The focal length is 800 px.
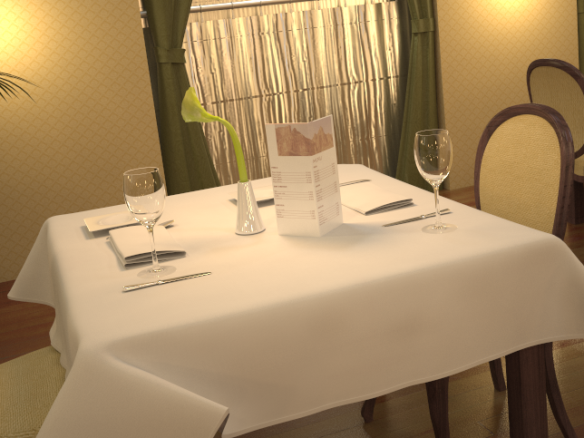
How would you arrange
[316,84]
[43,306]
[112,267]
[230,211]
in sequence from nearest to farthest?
[112,267] → [230,211] → [43,306] → [316,84]

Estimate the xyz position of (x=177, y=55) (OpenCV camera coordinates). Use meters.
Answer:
(-0.64, -0.92, 4.52)

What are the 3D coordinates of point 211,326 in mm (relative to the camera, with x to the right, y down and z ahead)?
(-146, 195, 1492)

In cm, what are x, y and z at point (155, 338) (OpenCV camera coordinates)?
(-24, 21, 146)

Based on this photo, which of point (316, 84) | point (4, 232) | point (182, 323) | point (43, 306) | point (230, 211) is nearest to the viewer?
point (182, 323)

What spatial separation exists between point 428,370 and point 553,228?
697 millimetres

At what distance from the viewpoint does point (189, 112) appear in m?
1.94

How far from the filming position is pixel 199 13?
15.5 feet

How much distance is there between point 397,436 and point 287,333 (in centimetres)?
106

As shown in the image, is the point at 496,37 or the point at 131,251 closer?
the point at 131,251

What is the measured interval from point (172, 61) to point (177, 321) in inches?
127

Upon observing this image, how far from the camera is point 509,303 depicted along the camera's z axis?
1.71 meters

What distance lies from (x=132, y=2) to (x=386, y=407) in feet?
9.01

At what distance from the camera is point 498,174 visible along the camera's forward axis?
236 centimetres

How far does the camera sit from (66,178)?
14.5ft

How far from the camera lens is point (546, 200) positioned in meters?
2.16

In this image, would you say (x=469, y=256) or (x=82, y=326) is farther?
(x=469, y=256)

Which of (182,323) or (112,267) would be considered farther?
(112,267)

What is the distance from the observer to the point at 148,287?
1695 mm

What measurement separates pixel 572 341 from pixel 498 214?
0.82 m

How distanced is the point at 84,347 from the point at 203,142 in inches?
131

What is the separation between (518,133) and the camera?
2.28m

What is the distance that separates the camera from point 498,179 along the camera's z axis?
2357mm
